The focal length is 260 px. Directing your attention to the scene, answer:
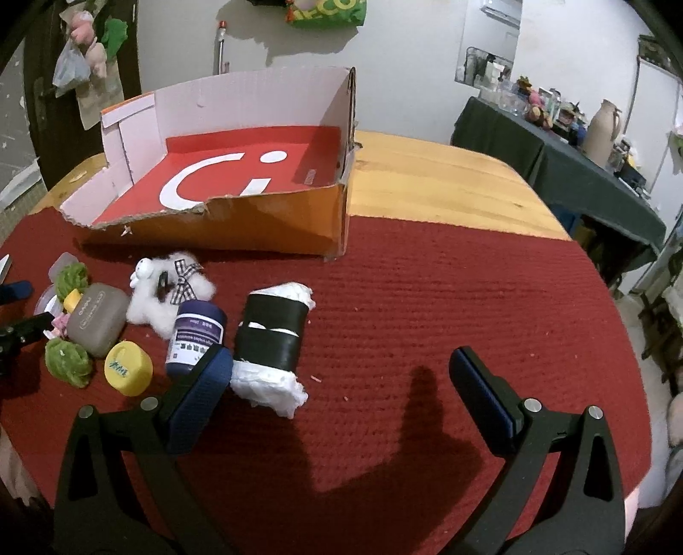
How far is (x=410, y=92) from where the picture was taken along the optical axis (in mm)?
885

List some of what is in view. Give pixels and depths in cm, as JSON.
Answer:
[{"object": "black-wrapped roll", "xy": [271, 333], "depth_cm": 10.3}, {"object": "yellow cap", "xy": [128, 369], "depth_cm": 9.0}]

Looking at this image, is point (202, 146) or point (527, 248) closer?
point (527, 248)

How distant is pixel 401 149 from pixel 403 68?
0.88 m

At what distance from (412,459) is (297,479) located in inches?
1.81

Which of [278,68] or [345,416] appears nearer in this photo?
[345,416]

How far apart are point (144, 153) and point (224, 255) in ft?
0.68

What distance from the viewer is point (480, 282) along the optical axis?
0.15 m

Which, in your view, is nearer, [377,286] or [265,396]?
[265,396]

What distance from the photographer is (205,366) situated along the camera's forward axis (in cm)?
8.0

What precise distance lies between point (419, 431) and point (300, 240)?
111 millimetres

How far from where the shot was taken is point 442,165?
275 millimetres

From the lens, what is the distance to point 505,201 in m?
0.24

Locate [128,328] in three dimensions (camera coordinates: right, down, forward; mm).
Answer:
(-119, 29, 114)

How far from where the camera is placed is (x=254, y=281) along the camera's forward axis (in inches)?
5.57

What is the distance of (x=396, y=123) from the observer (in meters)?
0.99

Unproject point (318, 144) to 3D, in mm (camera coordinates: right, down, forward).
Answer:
(-23, -144, 262)

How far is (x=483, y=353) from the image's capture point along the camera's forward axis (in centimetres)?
11.8
